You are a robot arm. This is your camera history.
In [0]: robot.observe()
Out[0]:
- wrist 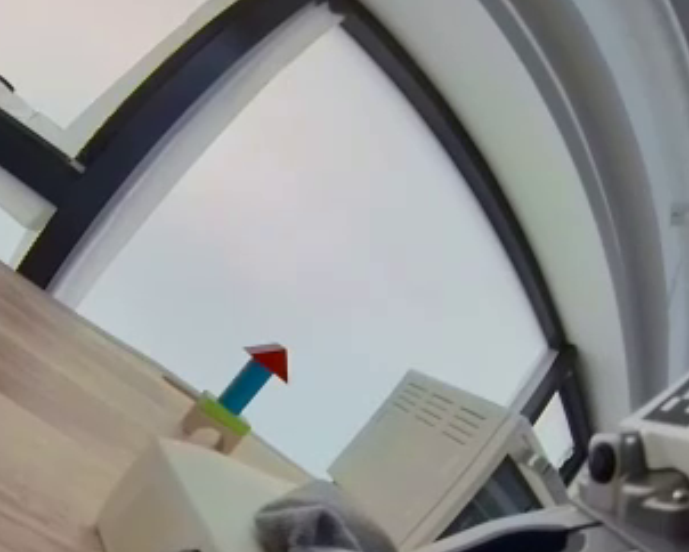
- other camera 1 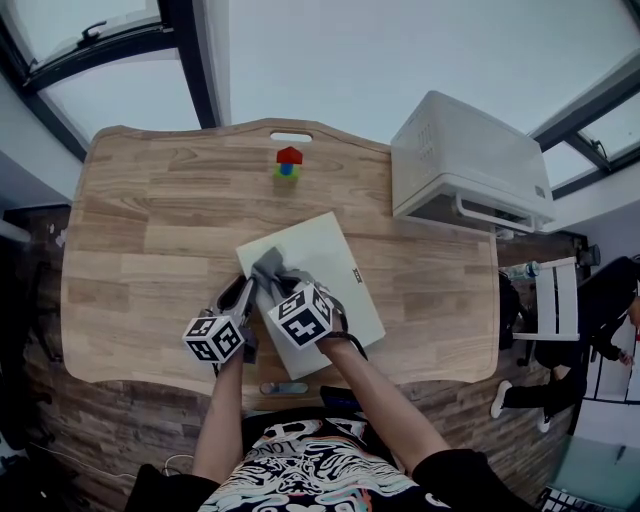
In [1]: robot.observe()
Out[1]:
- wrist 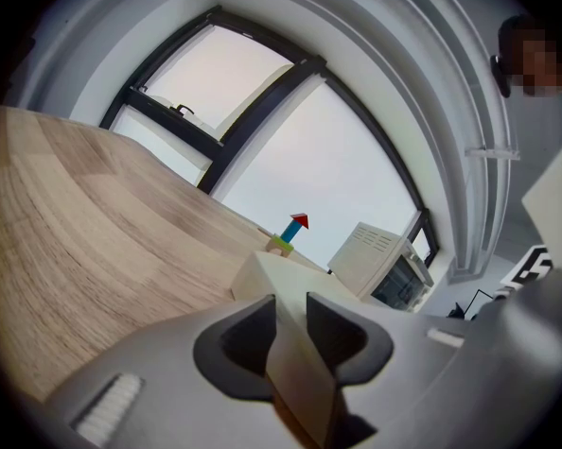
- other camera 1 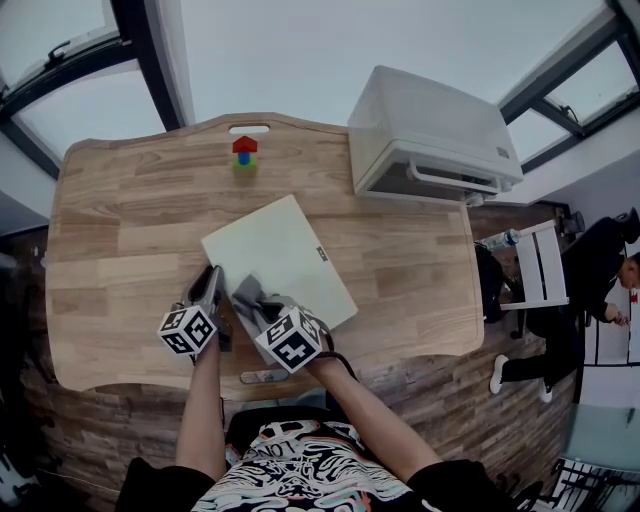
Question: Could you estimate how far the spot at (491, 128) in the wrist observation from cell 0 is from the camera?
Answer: roughly 1068 mm

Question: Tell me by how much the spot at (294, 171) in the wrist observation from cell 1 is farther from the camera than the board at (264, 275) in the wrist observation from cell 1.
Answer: roughly 703 mm

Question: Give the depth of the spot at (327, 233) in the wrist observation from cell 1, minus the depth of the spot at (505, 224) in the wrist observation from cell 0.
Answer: -284 mm

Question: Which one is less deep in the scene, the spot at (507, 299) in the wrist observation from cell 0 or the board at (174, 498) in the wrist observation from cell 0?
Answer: the board at (174, 498) in the wrist observation from cell 0

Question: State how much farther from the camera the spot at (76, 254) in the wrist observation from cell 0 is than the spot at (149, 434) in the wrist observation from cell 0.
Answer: roughly 371 mm

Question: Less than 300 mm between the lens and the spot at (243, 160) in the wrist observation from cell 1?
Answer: no

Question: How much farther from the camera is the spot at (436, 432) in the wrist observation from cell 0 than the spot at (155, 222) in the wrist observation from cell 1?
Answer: 334 mm

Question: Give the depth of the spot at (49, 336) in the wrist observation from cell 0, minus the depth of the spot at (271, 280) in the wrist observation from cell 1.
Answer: 121 mm

